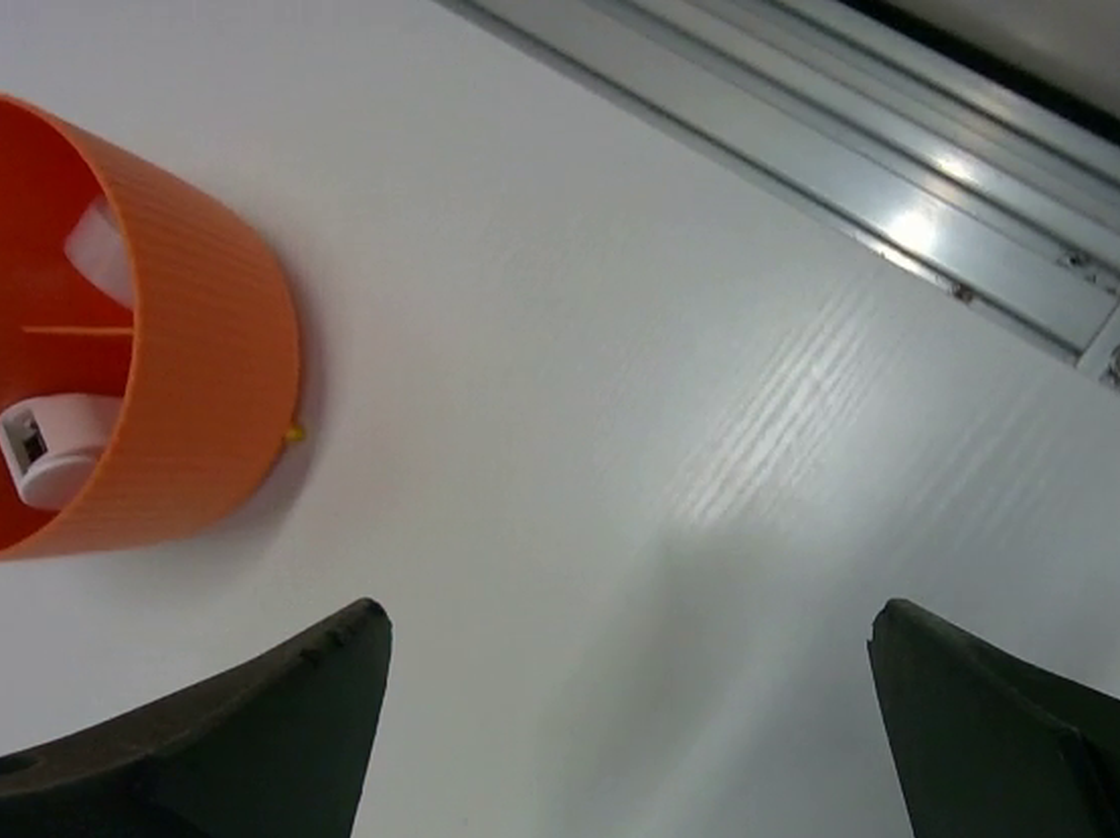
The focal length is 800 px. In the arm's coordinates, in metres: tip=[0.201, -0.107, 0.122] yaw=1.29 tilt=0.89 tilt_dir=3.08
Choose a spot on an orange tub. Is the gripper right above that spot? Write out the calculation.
Orange tub: at (205, 355)
Spot straight below the gripper: (736, 565)
Error right in the picture ≈ -0.160 m
Error up in the picture ≈ 0.071 m
Picture right, in the arm's axes = (cos(yaw), sin(yaw)) = (cos(1.29), sin(1.29)) = (0.277, 0.961)
Picture up, in the arm's axes = (-sin(yaw), cos(yaw)) = (-0.961, 0.277)
Move = error right · picture right + error up · picture up = -0.160 · (0.277, 0.961) + 0.071 · (-0.961, 0.277) = (-0.113, -0.134) m
Goal = tip + move = (0.201, -0.107) + (-0.113, -0.134) = (0.088, -0.241) m
Length of the move = √((-0.113)² + (-0.134)²) = 0.175 m
Lined up (within 0.02 m)? 0.175 ≥ 0.02, so no
